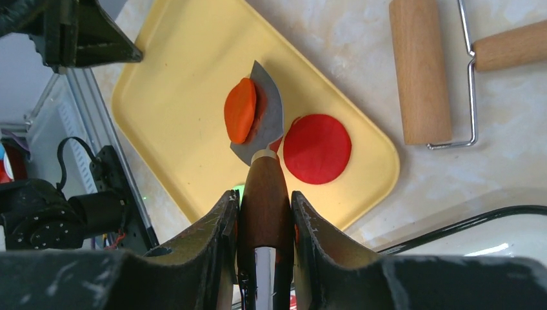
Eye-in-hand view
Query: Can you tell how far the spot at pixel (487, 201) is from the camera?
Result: 7.7 in
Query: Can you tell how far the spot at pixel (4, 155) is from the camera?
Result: 23.2 in
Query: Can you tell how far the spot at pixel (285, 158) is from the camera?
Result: 10.6 in
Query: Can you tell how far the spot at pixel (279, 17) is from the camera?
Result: 10.7 in
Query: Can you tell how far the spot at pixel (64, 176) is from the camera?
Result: 20.4 in
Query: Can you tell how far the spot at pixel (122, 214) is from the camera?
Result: 16.1 in
